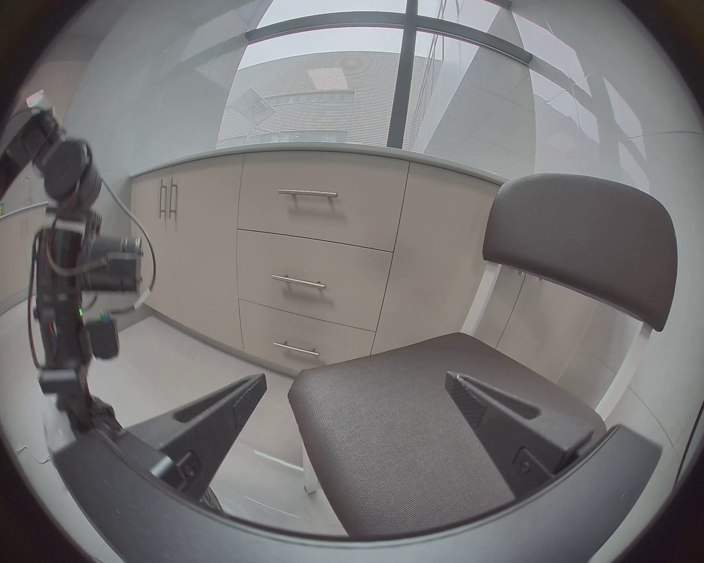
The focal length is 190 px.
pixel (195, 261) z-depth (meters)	0.56
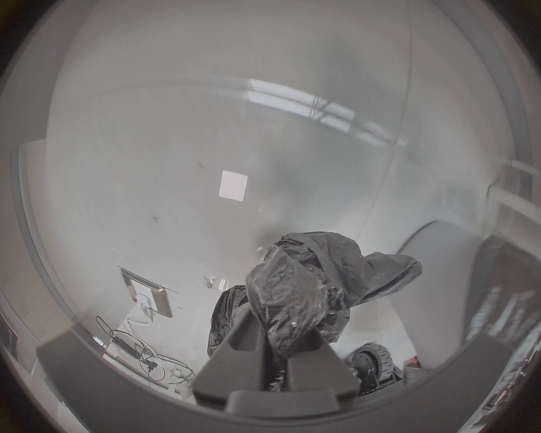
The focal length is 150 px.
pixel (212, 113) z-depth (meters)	0.15
